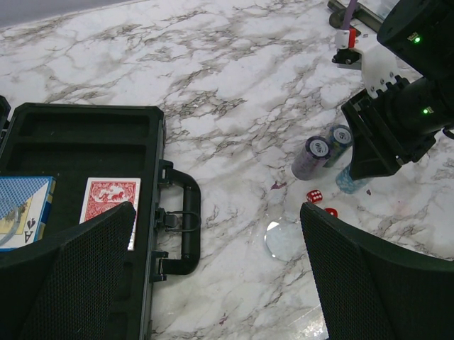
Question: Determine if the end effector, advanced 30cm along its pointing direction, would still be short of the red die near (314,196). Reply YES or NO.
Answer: NO.

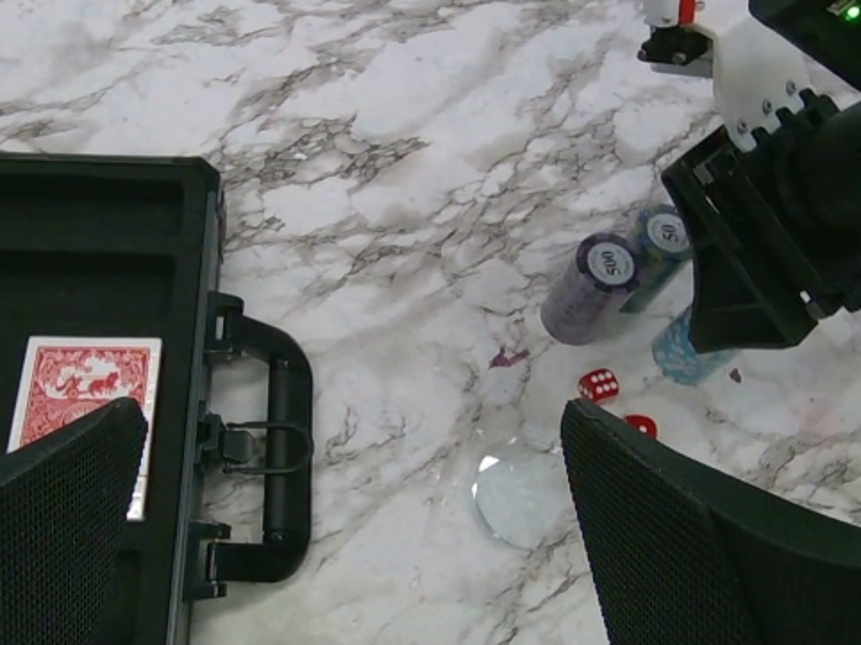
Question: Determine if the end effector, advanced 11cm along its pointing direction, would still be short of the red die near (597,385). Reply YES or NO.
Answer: YES.

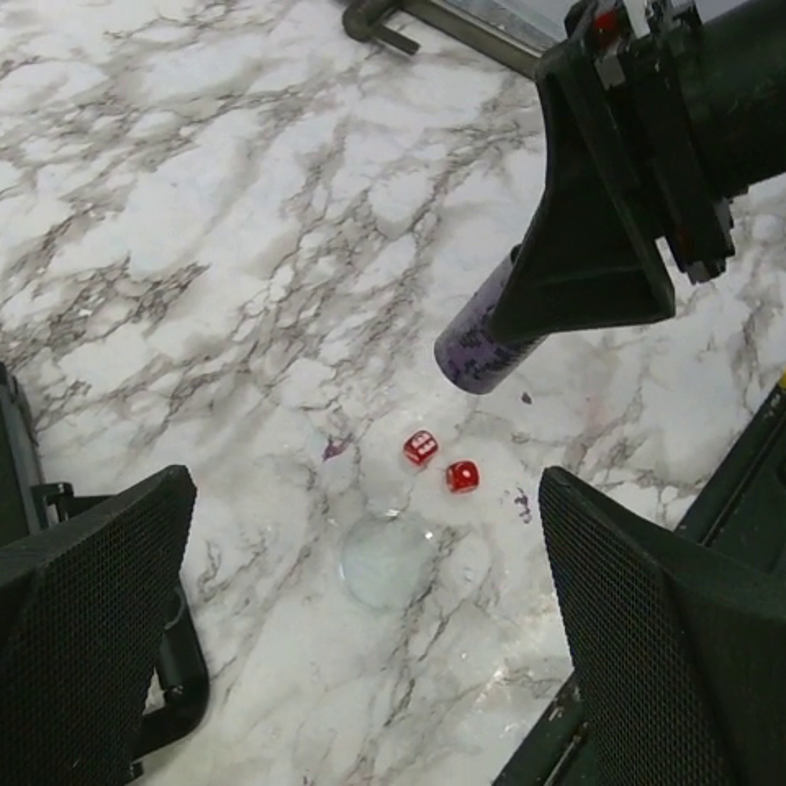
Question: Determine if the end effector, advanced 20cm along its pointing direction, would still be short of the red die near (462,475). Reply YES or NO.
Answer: NO.

